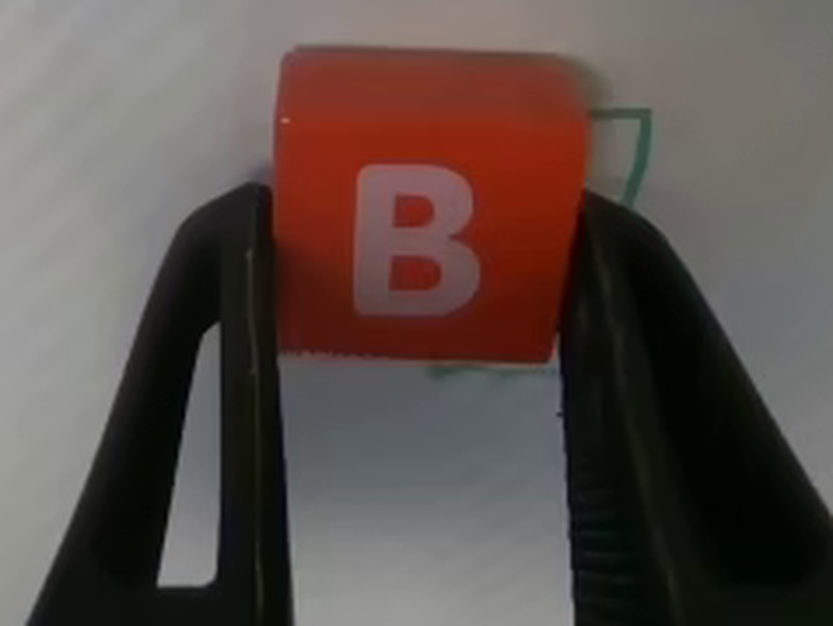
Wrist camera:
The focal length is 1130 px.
Input: Is the block at (428, 166)'s width under 50 mm?
[A] Yes
[B] No
Output: [A]
Input: How far off is the block at (428, 166) from whoever took this picture?
[A] 112 mm
[B] 52 mm
[C] 24 mm
[D] 241 mm
Output: [A]
